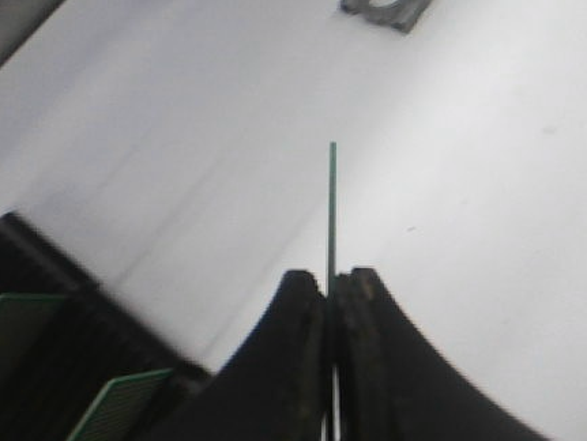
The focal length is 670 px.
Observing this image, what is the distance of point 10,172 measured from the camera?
45.7 cm

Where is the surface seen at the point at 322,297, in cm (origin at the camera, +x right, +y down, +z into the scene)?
(0.5, 1.4, 12.3)

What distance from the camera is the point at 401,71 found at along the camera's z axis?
396 mm

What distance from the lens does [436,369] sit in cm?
8.8

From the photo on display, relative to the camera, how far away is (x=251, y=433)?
2.78 inches

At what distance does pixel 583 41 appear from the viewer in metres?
0.37

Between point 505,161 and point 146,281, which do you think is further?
point 146,281

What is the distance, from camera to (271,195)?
388 mm

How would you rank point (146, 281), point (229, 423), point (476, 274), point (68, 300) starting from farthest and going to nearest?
1. point (146, 281)
2. point (68, 300)
3. point (476, 274)
4. point (229, 423)

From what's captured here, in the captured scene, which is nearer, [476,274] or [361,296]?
[361,296]

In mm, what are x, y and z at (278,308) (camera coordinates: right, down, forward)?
(-2, 14, 112)

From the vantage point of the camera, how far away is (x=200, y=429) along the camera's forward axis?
0.07 meters

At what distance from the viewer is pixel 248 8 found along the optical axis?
0.46m

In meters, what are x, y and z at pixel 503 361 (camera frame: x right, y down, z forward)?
(0.097, 0.065, 0.311)

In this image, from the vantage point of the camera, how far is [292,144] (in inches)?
15.68

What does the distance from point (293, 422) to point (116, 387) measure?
0.20m

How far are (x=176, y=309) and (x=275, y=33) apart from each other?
7.57 inches

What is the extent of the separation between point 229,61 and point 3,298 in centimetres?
21.9

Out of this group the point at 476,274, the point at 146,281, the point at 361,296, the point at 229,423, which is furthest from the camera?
the point at 146,281

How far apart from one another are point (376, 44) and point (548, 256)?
171 mm

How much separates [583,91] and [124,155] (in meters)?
0.28

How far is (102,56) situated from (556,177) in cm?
32.1

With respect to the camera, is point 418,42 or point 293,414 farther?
point 418,42
